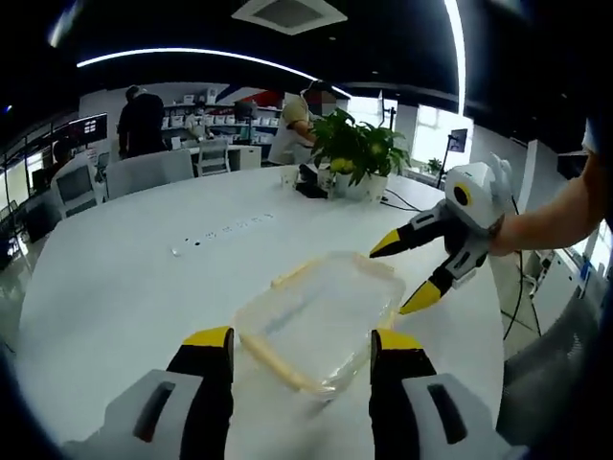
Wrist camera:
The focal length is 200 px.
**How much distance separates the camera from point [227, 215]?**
Around 0.493 meters.

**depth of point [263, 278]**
Roughly 0.303 meters.

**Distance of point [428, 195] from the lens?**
Around 1.082 meters.

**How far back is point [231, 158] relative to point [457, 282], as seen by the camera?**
Around 2.798 meters deeper.

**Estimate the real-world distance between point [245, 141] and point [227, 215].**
Roughly 3.882 meters.

